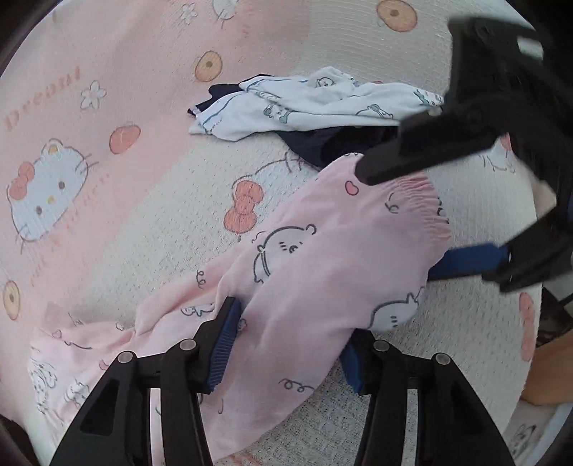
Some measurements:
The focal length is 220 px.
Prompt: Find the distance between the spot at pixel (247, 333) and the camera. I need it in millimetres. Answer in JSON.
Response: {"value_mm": 96}

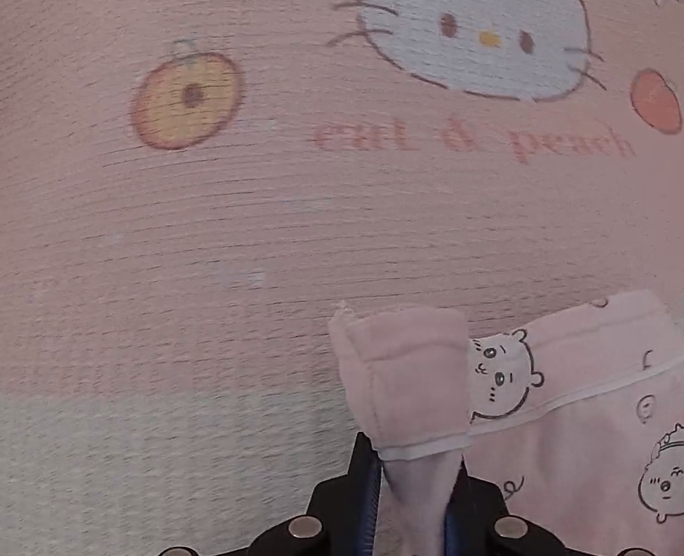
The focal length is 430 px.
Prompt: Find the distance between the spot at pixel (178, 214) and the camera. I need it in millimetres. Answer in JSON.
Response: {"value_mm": 189}

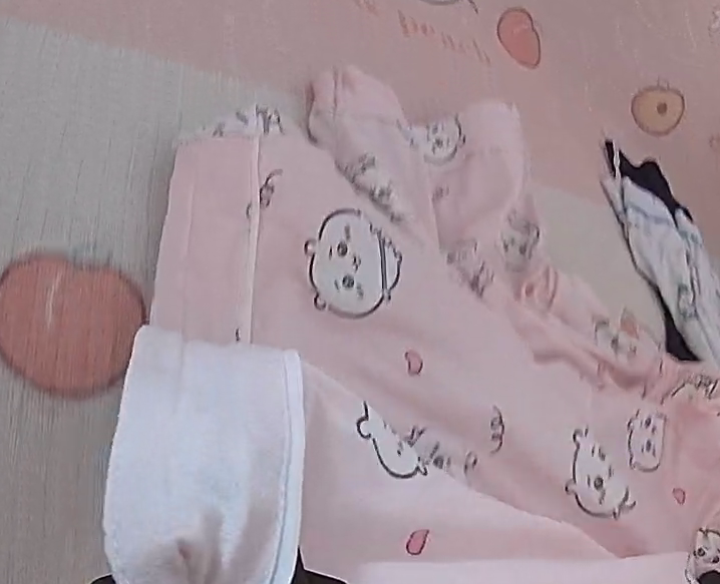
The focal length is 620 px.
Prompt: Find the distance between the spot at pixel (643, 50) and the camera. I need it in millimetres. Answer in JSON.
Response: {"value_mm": 581}

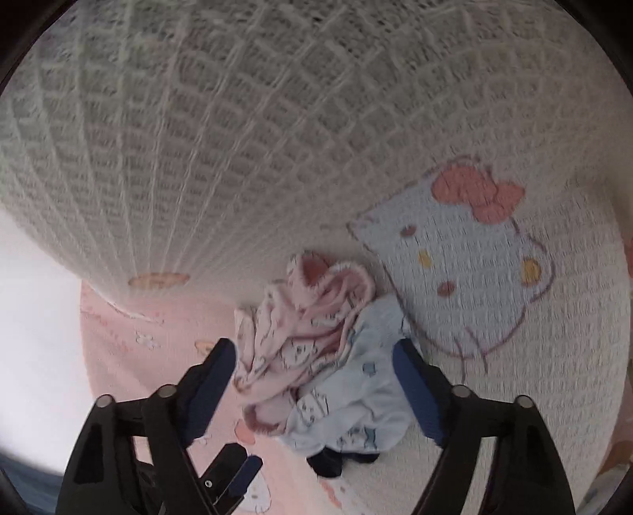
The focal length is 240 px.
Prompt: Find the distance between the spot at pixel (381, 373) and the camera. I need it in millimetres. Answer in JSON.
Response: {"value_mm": 139}

